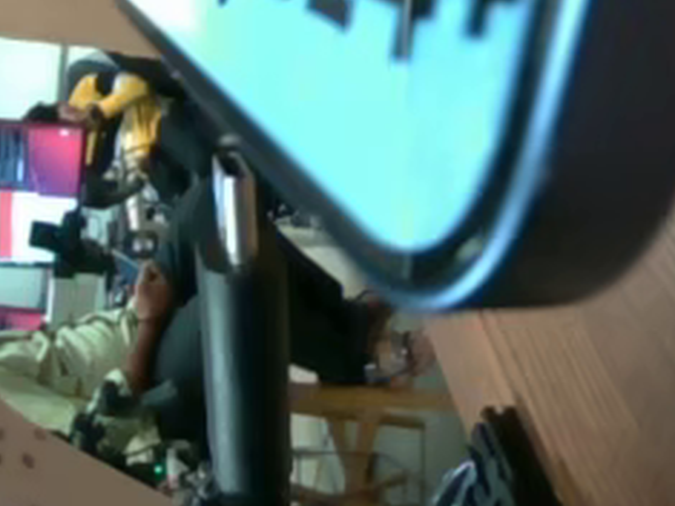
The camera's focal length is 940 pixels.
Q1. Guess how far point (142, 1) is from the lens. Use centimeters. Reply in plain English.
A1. It's about 8.0 cm away.

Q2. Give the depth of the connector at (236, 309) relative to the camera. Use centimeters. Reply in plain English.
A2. Estimated at 8.5 cm.

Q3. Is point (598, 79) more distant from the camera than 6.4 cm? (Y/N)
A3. N

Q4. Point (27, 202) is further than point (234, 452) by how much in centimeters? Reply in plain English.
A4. Point (27, 202) is 323.4 cm farther back.

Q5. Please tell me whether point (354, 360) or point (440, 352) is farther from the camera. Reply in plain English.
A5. My answer is point (354, 360).

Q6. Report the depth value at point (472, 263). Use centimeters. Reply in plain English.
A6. It's 3.6 cm away.

